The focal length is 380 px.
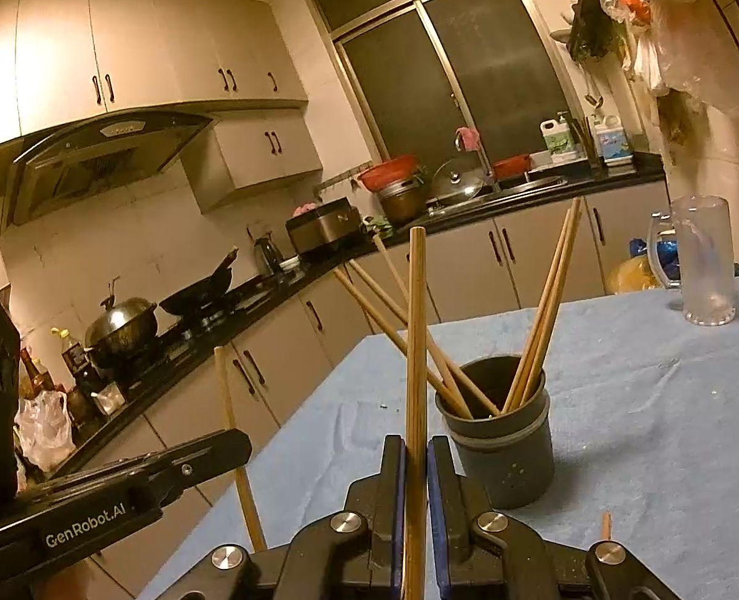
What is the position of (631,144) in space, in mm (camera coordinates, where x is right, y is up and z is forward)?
(1148, 757, 1335)

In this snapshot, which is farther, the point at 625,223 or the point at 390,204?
the point at 390,204

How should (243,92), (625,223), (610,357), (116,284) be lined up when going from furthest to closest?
(243,92), (116,284), (625,223), (610,357)

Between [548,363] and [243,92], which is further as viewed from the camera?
[243,92]

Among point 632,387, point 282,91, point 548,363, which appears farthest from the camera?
point 282,91

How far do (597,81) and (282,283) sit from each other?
5.624ft

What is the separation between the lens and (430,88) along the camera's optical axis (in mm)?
1872

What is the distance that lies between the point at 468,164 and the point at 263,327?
1359mm

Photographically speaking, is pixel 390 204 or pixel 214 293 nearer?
pixel 214 293

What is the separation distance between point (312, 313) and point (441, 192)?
1.012m

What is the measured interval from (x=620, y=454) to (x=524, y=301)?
131.0cm

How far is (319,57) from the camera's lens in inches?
76.92

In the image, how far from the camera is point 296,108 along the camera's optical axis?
2.091 metres

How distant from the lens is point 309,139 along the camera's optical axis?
7.101ft

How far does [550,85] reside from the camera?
160.5 cm

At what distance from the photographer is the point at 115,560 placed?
2.111ft

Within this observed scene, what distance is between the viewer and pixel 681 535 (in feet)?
0.499

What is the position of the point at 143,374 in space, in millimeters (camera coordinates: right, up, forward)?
(-720, -209, 1039)

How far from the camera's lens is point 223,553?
0.204 feet

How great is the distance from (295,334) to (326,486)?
1082mm

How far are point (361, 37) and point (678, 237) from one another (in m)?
2.183

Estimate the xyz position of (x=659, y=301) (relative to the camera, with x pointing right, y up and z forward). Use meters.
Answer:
(0.407, 0.010, 0.430)

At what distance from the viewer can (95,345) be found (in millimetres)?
996
